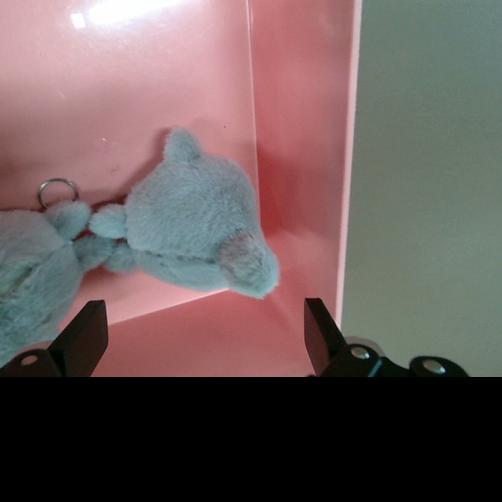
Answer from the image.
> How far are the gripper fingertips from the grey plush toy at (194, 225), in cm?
4.4
